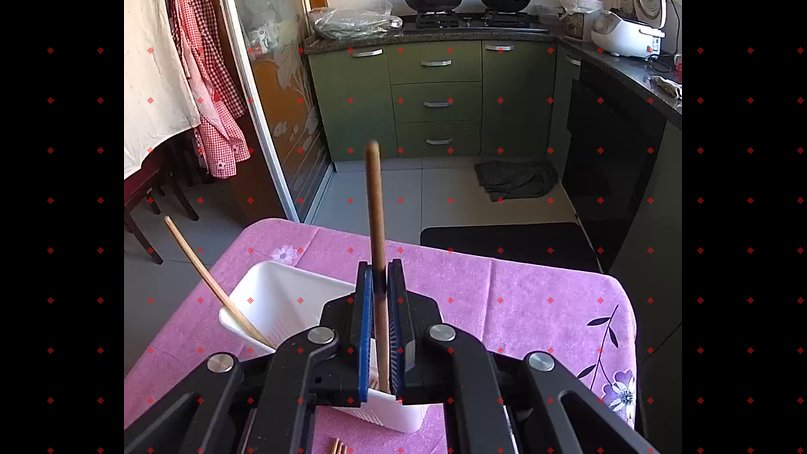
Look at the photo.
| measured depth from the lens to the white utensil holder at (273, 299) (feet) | 0.8 |
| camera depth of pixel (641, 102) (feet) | 2.3 |
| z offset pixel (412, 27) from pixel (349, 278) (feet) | 3.3 |
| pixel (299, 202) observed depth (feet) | 4.8 |
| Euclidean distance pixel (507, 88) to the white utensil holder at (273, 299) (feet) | 5.1 |
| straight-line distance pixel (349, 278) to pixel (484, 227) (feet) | 3.7 |
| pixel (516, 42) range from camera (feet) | 4.2 |
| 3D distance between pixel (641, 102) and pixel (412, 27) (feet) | 3.9 |
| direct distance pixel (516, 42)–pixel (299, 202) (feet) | 4.3 |
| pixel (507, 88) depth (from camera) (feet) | 4.8 |
